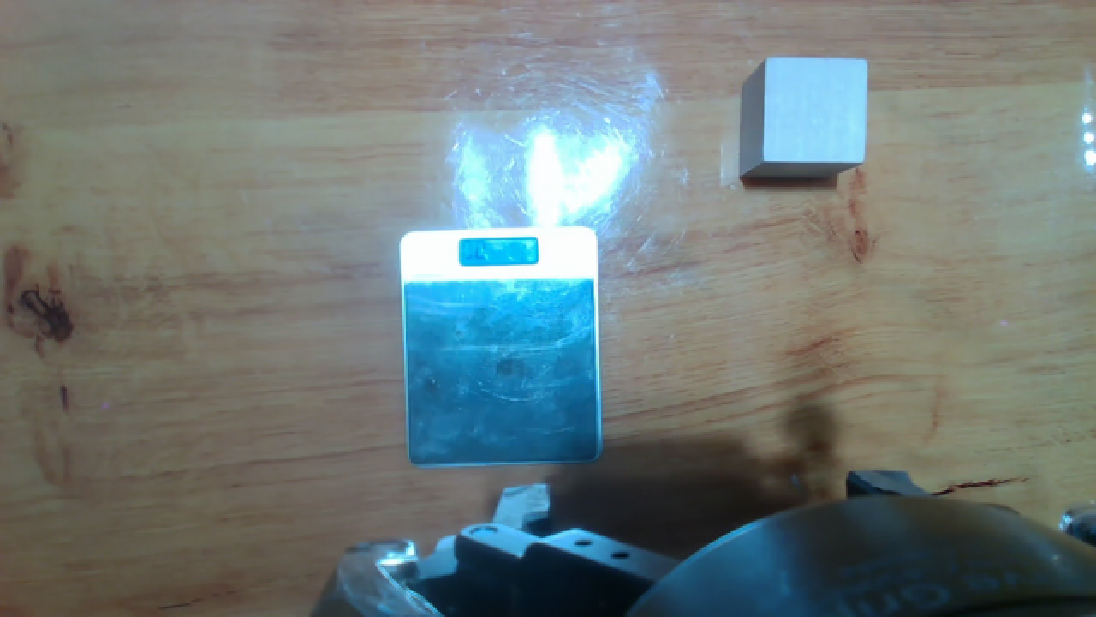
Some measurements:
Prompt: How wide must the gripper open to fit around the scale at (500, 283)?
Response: Best guess: 10.3 cm.

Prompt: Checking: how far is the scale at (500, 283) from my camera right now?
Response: Approximately 41.4 cm.

